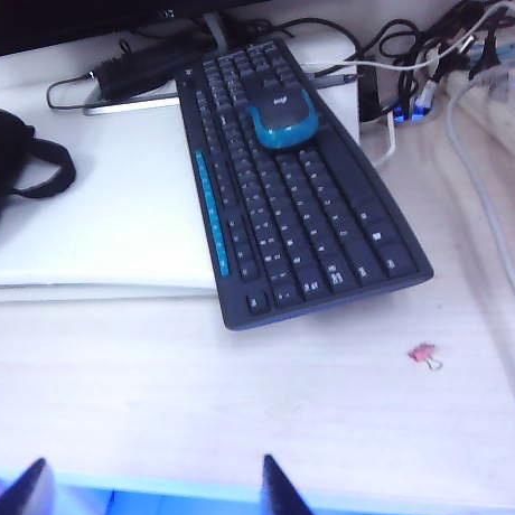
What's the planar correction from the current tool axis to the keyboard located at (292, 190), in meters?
0.072 meters to the right / 0.085 meters down
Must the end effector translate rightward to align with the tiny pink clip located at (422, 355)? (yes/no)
yes
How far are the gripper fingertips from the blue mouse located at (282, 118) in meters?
0.395 meters
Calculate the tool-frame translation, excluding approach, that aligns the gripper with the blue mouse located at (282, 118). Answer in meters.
0.066 meters to the right / 0.040 meters down
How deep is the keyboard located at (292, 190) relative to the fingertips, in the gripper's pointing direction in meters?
0.331 meters
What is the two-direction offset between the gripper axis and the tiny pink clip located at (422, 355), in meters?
0.160 meters to the right / 0.167 meters down
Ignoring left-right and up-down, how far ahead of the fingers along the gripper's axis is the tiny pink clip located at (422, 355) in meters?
0.224 meters
